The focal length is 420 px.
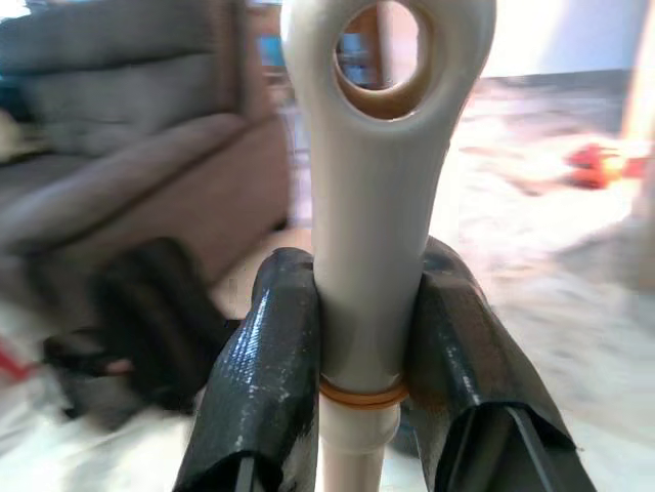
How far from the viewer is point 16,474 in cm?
91.8

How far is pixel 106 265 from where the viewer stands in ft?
3.00

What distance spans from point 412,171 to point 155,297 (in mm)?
987

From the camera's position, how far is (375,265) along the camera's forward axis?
70 mm

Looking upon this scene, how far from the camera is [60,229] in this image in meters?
0.86

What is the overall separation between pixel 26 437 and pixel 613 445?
4.305 feet

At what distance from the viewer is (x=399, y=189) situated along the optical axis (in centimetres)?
6.4

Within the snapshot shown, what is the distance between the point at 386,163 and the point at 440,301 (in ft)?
0.09

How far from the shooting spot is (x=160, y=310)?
0.95m

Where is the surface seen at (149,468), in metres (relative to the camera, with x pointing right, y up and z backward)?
(-0.387, -0.479, -0.888)

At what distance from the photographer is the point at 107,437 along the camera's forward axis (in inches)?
38.04

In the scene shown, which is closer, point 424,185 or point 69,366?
point 424,185

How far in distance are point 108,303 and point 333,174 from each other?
974 millimetres

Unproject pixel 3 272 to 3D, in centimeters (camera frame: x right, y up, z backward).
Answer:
(-81.2, -6.7, -102.9)

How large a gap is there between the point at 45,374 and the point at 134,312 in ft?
0.87

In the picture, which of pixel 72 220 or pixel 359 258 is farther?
pixel 72 220

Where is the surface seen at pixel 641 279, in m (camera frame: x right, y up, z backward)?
(0.791, -0.087, -1.052)

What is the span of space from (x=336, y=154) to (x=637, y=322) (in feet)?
3.97

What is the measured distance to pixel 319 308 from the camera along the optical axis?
7.9cm

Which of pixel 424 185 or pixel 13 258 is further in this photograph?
pixel 13 258

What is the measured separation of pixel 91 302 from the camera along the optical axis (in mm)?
896
